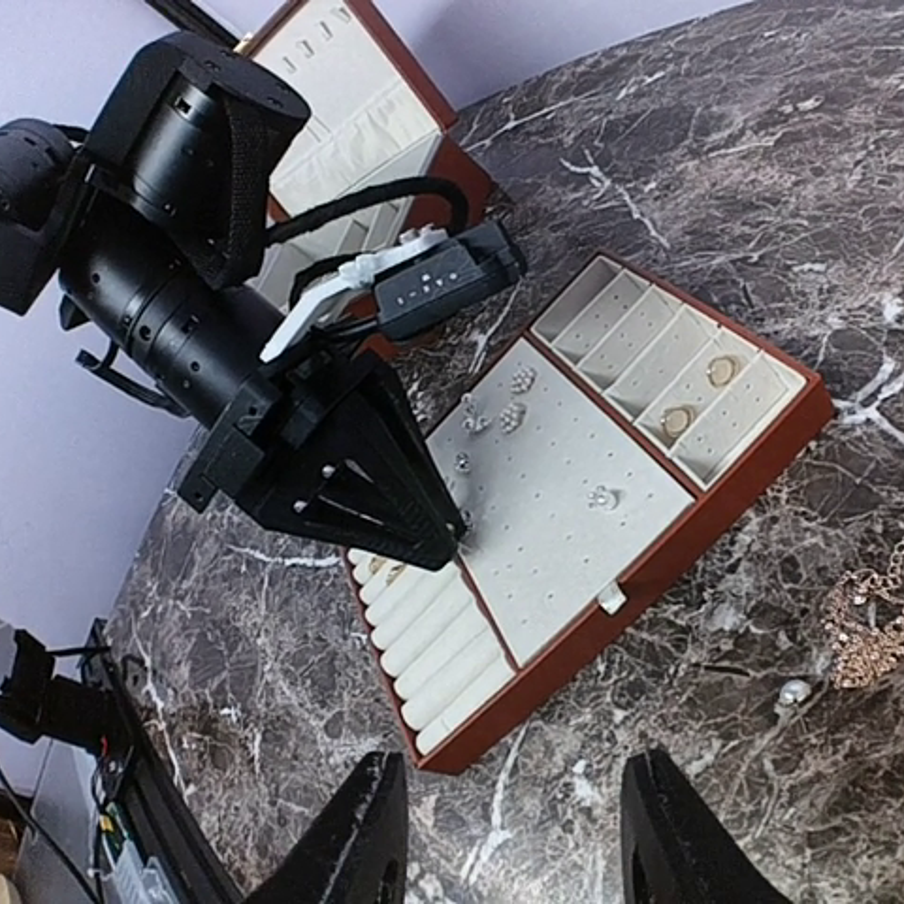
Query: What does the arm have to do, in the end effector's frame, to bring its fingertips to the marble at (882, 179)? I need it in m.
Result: Right 0.172 metres; up 0.095 metres; forward 0.218 metres.
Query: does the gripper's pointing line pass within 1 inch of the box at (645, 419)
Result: No.
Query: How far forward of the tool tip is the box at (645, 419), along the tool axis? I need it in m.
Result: 0.172 metres.
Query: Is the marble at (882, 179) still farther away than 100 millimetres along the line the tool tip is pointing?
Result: Yes.
